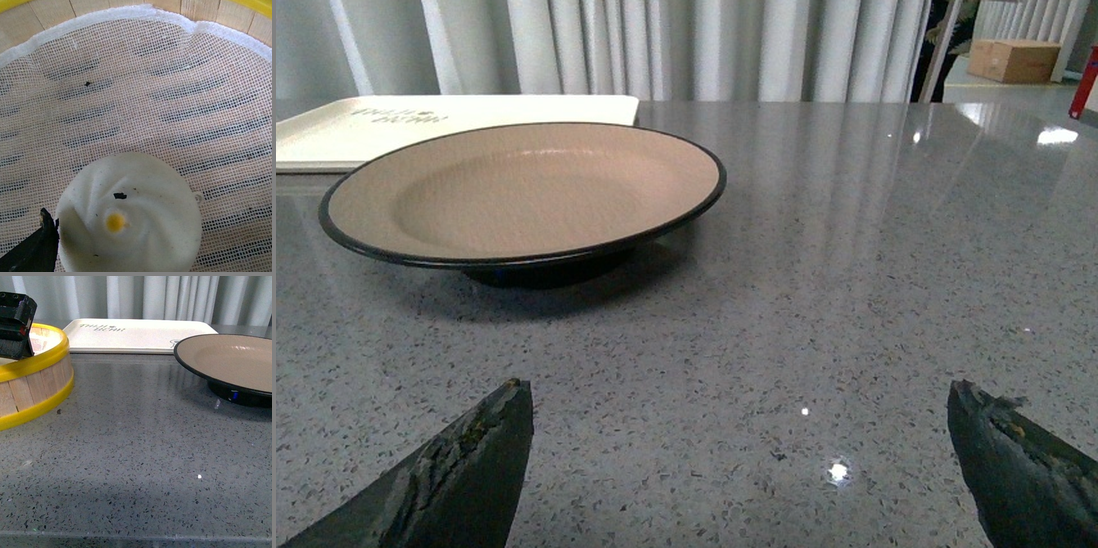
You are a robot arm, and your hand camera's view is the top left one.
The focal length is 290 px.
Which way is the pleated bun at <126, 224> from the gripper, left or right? left
